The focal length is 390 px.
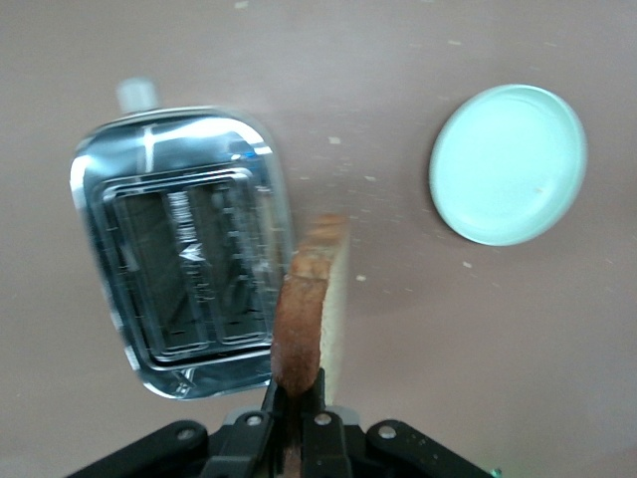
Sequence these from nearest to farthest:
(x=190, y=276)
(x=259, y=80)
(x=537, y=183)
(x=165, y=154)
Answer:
(x=165, y=154) < (x=190, y=276) < (x=259, y=80) < (x=537, y=183)

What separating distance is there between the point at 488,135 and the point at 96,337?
0.568 m

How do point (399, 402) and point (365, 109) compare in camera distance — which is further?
point (399, 402)

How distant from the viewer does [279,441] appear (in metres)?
0.129

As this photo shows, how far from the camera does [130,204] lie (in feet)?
0.941

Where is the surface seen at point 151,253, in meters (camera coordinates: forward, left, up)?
(0.298, 0.132, -0.008)

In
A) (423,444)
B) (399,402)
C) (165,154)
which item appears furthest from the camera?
(399,402)

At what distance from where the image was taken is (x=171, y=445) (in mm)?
103

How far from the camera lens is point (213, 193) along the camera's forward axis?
29.1cm

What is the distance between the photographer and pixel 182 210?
0.956 ft

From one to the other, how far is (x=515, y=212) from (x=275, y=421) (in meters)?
0.489

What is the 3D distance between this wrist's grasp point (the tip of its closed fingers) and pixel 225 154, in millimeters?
183

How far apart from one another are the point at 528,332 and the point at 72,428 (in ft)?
2.218

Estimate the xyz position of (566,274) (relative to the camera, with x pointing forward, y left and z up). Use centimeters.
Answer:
(55.9, -35.8, -4.5)

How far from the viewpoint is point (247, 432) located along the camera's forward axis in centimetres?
11.1

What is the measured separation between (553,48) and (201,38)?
41.8 centimetres

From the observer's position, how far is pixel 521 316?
56.9 centimetres

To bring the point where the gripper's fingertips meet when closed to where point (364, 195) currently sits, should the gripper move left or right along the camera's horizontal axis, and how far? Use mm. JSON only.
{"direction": "right", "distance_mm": 65}

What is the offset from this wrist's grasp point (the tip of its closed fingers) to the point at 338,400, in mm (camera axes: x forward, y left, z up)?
(410, -36, -173)

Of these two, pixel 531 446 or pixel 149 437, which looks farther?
pixel 531 446

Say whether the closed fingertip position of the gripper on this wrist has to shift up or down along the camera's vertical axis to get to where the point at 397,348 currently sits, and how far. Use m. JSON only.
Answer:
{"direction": "down", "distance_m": 0.090}

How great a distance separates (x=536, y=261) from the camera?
547mm

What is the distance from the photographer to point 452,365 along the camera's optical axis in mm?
580

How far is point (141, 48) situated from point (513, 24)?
427 mm

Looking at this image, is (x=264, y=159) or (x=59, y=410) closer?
(x=264, y=159)

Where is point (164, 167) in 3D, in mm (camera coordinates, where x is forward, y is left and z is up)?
(280, 114, 55)

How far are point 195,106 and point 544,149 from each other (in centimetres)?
43.7
